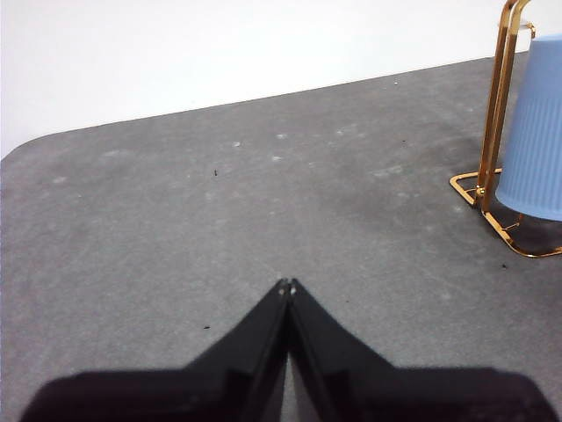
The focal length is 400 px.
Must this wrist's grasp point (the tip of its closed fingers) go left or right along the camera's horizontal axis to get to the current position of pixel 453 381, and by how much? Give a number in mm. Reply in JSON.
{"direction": "right", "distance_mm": 23}

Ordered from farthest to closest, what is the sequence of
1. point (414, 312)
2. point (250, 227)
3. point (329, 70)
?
point (329, 70)
point (250, 227)
point (414, 312)

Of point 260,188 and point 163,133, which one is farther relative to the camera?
point 163,133

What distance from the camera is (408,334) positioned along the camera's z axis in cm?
25.9

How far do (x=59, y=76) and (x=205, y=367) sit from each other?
745 mm

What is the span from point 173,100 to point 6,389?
554mm

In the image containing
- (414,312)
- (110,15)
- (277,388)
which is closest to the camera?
(277,388)

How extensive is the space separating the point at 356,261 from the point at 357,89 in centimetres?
45.5

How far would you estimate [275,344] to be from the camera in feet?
0.327

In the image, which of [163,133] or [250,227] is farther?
[163,133]

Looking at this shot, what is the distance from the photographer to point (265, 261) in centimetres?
33.9

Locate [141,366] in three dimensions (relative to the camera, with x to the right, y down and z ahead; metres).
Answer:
(-0.097, 0.103, 0.266)

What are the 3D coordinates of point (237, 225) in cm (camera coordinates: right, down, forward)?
(-4.9, 1.4, 39.1)

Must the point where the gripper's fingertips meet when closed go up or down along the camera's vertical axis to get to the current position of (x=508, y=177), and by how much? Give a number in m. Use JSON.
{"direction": "up", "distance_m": 0.051}

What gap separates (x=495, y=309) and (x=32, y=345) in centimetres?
32.9

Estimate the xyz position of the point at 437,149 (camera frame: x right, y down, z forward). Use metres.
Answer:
(0.175, -0.072, 0.467)

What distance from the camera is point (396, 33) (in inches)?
27.86

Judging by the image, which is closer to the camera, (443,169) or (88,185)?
(443,169)

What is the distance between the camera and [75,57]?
0.661m

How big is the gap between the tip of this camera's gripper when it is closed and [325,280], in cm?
18.2

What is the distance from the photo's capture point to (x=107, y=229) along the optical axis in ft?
1.365

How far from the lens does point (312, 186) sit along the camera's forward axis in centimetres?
43.5

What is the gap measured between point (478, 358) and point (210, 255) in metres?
0.223

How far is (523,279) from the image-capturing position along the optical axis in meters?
0.284

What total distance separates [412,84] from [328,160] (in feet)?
0.951

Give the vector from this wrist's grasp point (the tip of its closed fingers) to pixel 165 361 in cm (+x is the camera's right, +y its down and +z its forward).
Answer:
(-8.1, 7.3, 13.4)

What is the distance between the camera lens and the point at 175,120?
2.261 feet
